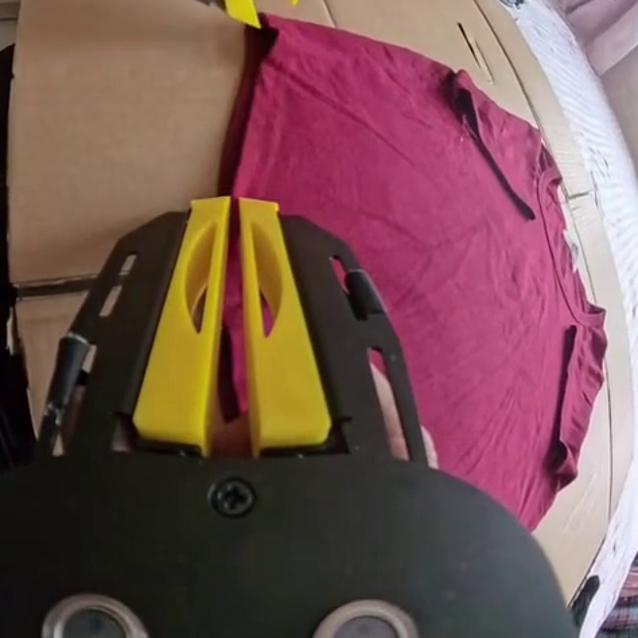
Distance of point (403, 58) from the lens? [cm] A rough figure will do. Tell me briefly.
Estimated at 43 cm.
Farther one, point (427, 54) or point (362, 181)? Answer in a sentence.
That would be point (427, 54).
Hey, which is nearer the camera, point (269, 164) or point (403, 248)? Answer in a sentence.
The closer one is point (269, 164).
Determine whether point (2, 241) is located at a distance greater than 40 cm from the camera.
no
Tell me the distance between the camera and point (119, 224). [cm] A rough figure will do. Answer in a sentence.
Its depth is about 23 cm.
dist point (119, 224) to point (362, 181)? [cm] A rough figure will do. Tell me briefly.
Roughly 23 cm in a straight line.
